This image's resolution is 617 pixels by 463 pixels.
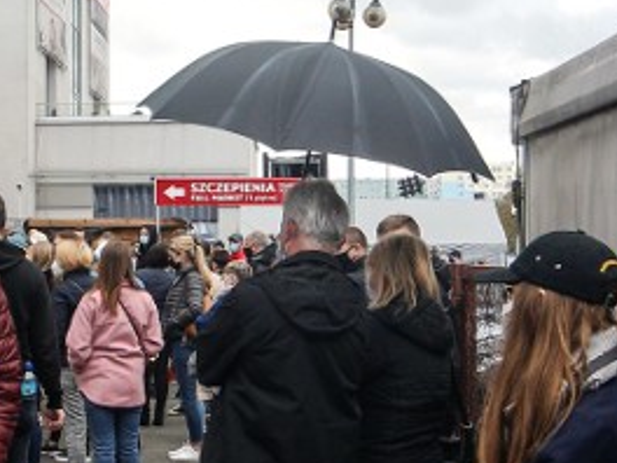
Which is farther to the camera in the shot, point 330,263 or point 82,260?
point 82,260

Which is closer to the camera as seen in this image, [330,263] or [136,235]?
[330,263]

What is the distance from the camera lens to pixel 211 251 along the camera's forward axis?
20418mm

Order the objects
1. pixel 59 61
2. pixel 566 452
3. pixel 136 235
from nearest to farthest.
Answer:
pixel 566 452 → pixel 136 235 → pixel 59 61

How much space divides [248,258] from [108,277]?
8781 millimetres

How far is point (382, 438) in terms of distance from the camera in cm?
485

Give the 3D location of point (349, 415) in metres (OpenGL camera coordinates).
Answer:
(0.15, -0.69, -4.67)

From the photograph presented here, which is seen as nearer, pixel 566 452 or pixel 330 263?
pixel 566 452

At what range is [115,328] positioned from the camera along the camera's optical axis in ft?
28.3

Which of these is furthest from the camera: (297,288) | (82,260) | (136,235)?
(136,235)

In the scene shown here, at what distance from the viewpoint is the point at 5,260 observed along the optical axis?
20.6 feet

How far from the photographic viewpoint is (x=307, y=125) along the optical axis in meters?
6.28

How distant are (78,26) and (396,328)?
52.4m

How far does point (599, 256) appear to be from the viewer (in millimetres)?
3262

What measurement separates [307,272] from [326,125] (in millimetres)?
1721

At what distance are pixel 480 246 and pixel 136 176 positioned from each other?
1945 cm

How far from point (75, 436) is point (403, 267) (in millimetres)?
5059

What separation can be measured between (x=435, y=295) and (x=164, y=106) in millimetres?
2162

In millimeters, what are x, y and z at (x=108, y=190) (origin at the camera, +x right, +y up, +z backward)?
(-6854, 1383, -43392)

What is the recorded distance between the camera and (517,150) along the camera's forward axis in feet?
22.6

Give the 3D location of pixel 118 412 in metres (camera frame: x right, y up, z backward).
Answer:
(-1.30, -1.23, -8.52)

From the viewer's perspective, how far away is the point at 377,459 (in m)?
4.84

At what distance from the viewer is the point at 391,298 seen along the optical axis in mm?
4974
